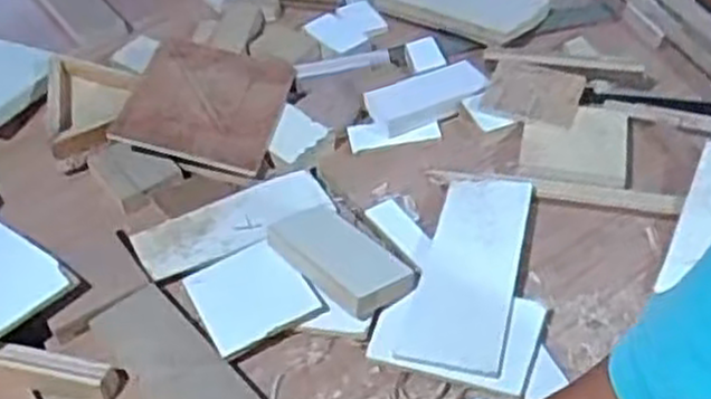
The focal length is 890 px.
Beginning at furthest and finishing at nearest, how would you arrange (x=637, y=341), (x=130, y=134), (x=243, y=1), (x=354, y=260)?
(x=243, y=1) → (x=130, y=134) → (x=354, y=260) → (x=637, y=341)

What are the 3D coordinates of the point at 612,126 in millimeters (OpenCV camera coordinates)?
(206, -58, 715)

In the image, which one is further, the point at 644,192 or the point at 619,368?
the point at 644,192

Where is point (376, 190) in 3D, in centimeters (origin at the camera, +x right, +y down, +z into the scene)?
(1.6, -0.7, 69.7)

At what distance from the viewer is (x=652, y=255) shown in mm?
638

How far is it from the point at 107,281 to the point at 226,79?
0.706ft

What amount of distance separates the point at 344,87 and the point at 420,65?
0.237 feet

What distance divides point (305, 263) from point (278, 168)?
12.4cm

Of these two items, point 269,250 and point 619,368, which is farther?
point 269,250

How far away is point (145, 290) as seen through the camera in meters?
0.626

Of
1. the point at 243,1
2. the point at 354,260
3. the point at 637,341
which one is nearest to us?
the point at 637,341

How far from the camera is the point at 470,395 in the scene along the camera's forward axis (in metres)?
0.562

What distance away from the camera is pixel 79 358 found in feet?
1.911

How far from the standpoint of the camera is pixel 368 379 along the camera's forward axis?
1.886 feet

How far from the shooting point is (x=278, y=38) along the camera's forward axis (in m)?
0.833

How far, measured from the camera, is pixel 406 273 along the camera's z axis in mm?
608

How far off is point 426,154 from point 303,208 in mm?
122

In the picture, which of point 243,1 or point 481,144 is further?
point 243,1

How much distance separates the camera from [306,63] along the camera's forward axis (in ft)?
2.593

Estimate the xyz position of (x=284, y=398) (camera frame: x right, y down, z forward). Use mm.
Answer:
(-45, 128, 574)

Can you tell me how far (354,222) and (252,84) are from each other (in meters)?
0.166

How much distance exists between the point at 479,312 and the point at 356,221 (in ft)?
0.408

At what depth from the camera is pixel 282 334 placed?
0.599 metres
